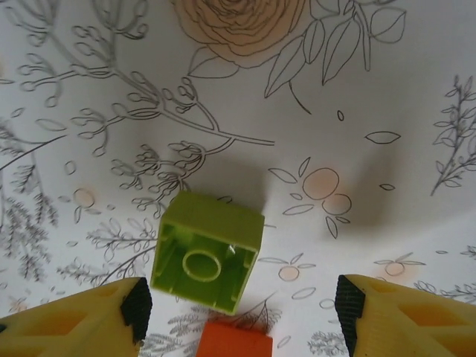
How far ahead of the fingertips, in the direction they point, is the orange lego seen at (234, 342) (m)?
0.015 metres
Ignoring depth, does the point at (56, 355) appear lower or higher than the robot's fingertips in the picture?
lower
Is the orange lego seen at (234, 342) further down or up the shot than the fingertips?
down
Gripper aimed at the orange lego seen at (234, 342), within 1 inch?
no
